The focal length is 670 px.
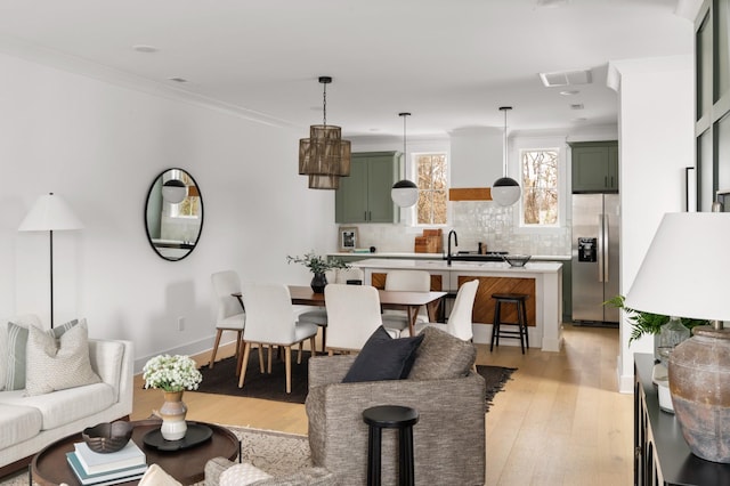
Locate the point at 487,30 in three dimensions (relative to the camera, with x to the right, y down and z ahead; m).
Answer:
(0.79, -1.36, 4.32)

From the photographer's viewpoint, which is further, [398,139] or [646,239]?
[398,139]

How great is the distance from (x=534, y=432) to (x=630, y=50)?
9.19 ft

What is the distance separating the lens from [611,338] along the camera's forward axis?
7793 millimetres

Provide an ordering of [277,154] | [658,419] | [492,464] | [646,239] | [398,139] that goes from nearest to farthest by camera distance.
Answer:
[658,419] → [492,464] → [646,239] → [277,154] → [398,139]

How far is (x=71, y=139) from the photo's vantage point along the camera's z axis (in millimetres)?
5164

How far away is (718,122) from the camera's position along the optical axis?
9.64 feet

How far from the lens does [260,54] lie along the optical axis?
4.91 meters

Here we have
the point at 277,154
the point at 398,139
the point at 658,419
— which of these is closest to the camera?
the point at 658,419

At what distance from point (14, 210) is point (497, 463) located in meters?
3.62

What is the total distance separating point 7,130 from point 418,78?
10.5ft

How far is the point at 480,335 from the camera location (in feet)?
24.0

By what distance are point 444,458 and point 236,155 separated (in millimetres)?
5045

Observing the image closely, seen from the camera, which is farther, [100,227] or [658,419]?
[100,227]

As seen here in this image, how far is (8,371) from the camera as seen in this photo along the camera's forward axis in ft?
12.9

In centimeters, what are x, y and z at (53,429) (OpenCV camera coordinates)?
(-172, 103, 371)

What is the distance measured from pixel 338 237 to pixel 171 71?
5.05 m

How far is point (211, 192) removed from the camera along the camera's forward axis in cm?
693

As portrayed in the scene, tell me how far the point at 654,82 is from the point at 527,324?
113 inches

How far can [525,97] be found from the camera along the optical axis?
6707 millimetres

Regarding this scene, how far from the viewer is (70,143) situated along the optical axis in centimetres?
515

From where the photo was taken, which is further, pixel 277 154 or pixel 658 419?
pixel 277 154

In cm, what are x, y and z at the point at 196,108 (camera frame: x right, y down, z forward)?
(-166, -133, 666)
